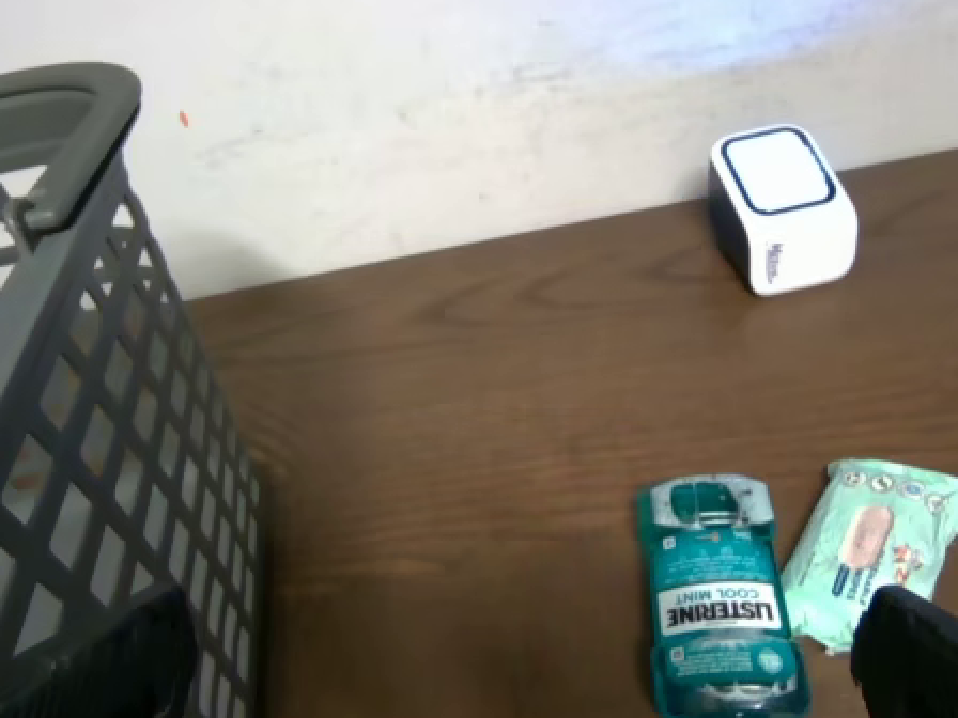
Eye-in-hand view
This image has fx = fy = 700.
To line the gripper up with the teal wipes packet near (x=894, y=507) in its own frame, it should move 8.0 inches to the right and 6.0 inches down.
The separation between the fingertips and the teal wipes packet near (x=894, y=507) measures 13.6 inches.
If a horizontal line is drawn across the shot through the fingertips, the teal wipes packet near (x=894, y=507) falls above it.
